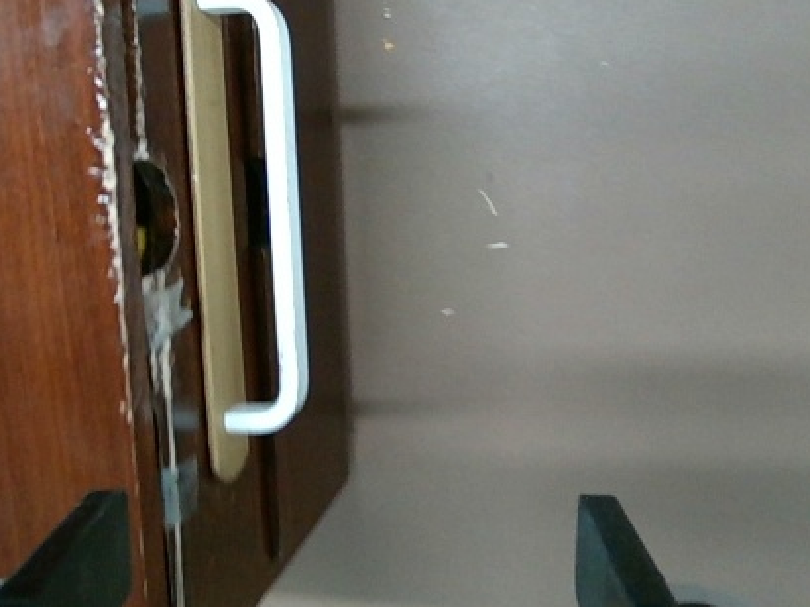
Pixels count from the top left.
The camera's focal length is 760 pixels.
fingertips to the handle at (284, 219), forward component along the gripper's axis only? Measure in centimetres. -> 11.6 centimetres
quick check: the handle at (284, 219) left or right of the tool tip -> left
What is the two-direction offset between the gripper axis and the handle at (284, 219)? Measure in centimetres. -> left: 3.3 centimetres, then up: 5.4 centimetres
